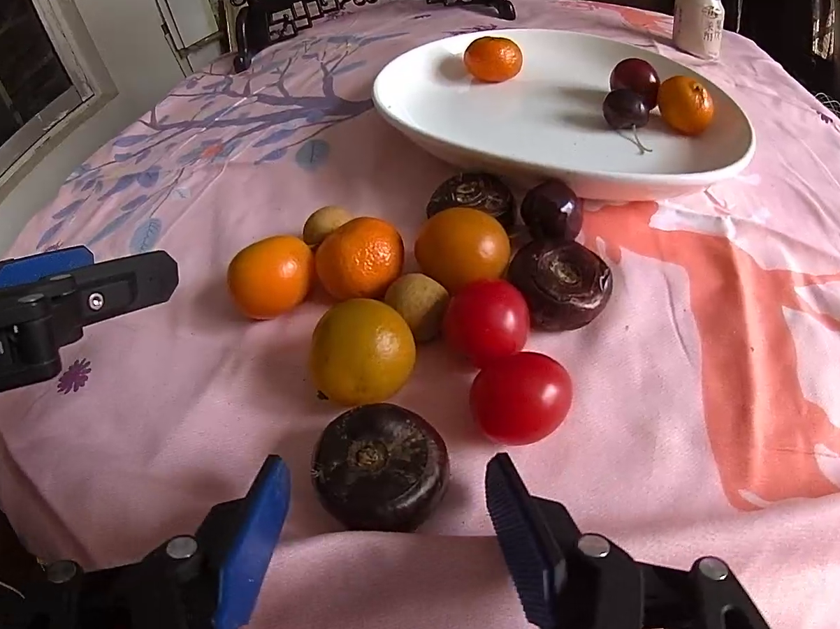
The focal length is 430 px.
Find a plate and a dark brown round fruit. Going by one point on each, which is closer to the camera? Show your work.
Plate: pixel (535, 123), depth ≈ 23.4 cm
Dark brown round fruit: pixel (380, 461), depth ≈ 12.0 cm
Depths: 12.0 < 23.4
Answer: dark brown round fruit
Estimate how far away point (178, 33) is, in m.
1.056
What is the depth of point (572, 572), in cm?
6.9
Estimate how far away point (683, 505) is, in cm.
11.0
